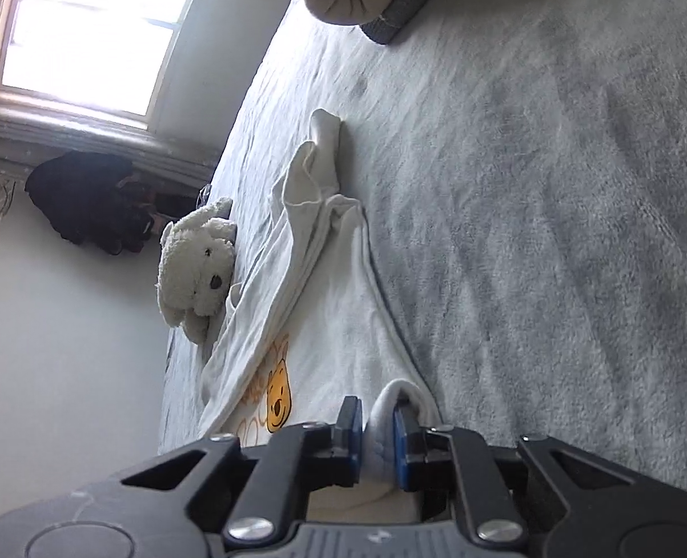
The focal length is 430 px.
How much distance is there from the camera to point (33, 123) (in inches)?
81.64

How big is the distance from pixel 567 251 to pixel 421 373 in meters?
0.074

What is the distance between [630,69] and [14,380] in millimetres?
2450

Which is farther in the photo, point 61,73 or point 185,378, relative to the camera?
point 61,73

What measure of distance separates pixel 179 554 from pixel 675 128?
0.142 m

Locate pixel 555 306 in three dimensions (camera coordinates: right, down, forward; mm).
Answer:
(61, 7, 111)

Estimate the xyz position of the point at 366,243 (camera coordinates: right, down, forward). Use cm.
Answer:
(1.2, -1.9, 22.2)

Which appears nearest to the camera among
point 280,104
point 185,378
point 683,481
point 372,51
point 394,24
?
point 683,481

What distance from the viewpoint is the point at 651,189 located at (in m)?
0.088

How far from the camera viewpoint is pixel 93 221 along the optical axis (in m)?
2.325

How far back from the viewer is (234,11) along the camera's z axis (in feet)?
6.795

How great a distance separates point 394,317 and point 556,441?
0.110 metres

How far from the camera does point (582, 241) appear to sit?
10.7 centimetres

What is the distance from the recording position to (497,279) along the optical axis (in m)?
0.135

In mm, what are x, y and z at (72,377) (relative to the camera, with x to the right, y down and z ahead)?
(-1440, 490, 1861)

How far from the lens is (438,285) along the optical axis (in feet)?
0.538

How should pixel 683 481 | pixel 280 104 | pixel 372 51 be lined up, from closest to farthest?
pixel 683 481, pixel 372 51, pixel 280 104

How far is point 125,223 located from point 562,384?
2721mm

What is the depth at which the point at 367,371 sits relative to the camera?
0.614ft

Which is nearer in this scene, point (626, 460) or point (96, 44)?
point (626, 460)

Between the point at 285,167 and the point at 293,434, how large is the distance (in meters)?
0.426

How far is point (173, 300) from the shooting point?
620 millimetres

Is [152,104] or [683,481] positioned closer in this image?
[683,481]
